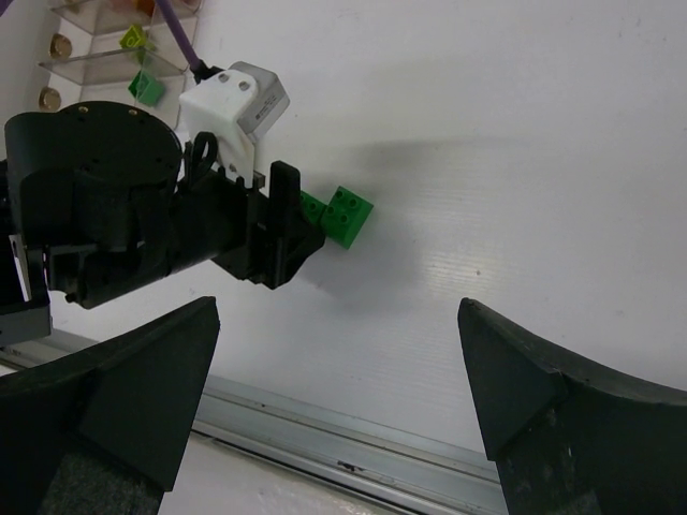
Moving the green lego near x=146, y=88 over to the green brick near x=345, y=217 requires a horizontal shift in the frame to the right.
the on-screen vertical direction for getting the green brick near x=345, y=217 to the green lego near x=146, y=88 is up
